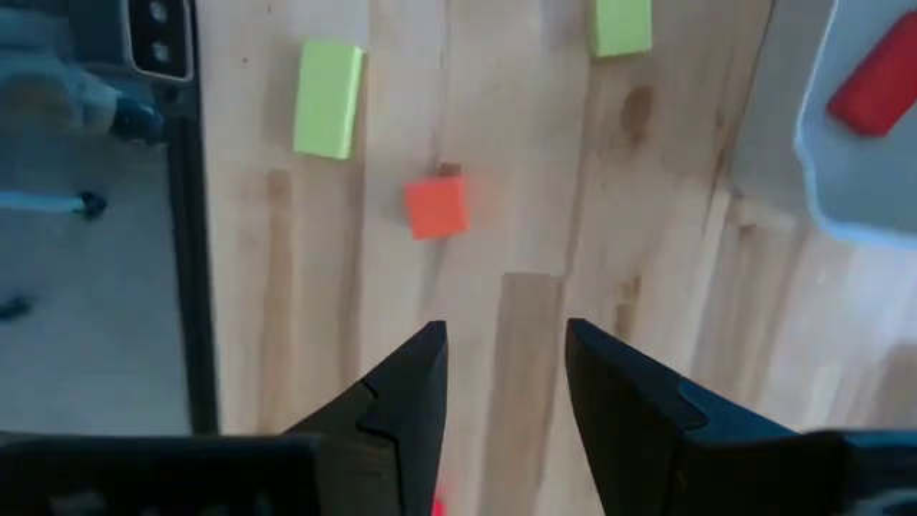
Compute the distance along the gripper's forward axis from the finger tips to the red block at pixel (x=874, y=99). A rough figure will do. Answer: 17 cm more.
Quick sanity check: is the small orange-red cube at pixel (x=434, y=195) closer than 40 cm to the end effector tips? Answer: yes
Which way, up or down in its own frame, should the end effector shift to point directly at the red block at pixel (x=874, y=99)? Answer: The gripper should go up.
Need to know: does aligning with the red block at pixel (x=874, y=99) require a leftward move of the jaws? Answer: no
